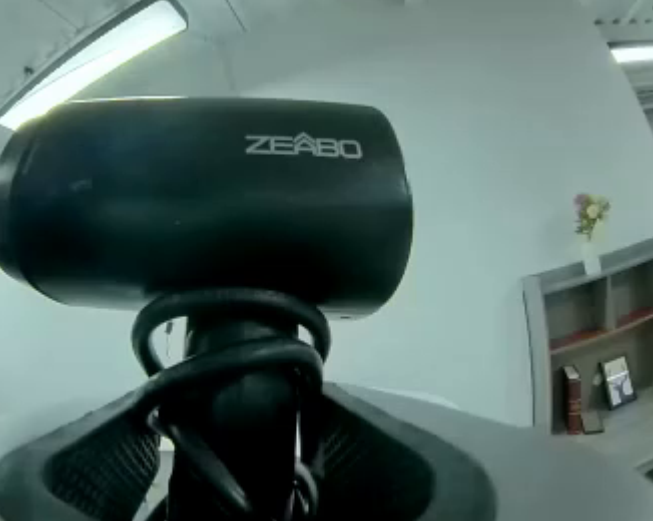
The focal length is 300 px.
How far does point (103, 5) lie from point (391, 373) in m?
2.119

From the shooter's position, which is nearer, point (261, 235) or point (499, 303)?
point (261, 235)

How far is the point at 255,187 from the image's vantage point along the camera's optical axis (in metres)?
0.080

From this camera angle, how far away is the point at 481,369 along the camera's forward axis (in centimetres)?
118.8

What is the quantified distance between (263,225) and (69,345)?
88.11 inches

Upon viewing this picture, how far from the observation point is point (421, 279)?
123.5cm

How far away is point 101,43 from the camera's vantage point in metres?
0.801

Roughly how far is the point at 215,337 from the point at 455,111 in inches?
57.34

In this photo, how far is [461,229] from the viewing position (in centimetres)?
121.9

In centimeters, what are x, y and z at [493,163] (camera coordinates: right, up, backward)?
(70.8, 38.4, -120.9)

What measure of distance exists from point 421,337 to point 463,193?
1.953 feet

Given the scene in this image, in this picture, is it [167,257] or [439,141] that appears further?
[439,141]

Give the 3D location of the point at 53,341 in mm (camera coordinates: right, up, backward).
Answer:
(-1845, -622, -1520)

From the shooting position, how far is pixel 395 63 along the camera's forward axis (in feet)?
4.183

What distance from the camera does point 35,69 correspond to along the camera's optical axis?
98.3cm

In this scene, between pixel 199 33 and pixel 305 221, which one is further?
pixel 199 33

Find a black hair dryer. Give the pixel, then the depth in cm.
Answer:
(201,201), 7.5 cm

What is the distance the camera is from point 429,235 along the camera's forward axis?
1.236 meters
